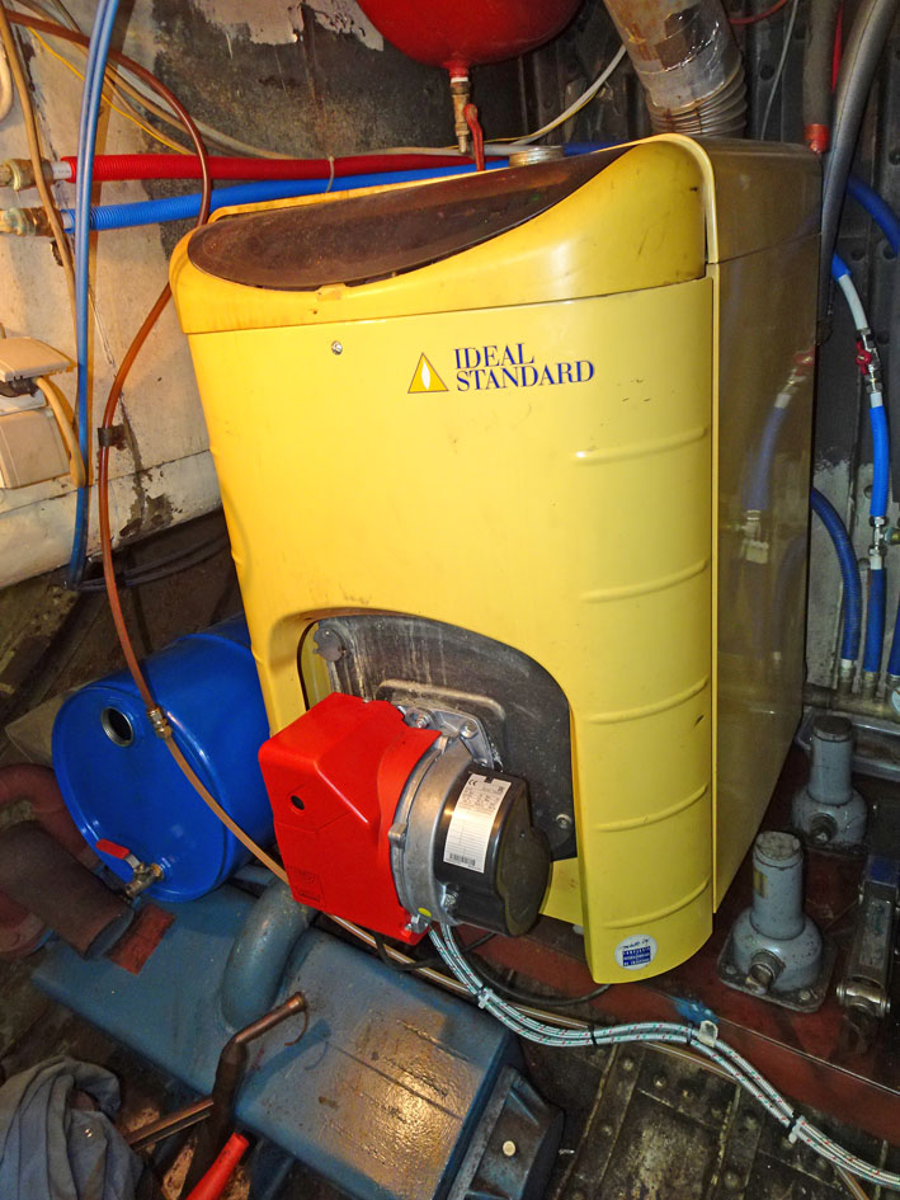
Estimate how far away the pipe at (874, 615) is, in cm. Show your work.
Endpoints: (878, 569), (871, 673)
Physical span ~ 16.8 cm
Span in pixels = sqrt((878 - 871)**2 + (673 - 569)**2) = 104 px
Focal length ~ 830 px
Distance = focal length * physical span / span in pixels = 830 * 16.8 / 104 = 134.1 cm
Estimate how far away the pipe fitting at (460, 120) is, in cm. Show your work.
Endpoints: (458, 70), (467, 154)
Physical span ~ 12.8 cm
Span in pixels = sqrt((467 - 458)**2 + (154 - 70)**2) = 84 px
Distance = focal length * physical span / span in pixels = 830 * 12.8 / 84 = 126.5 cm
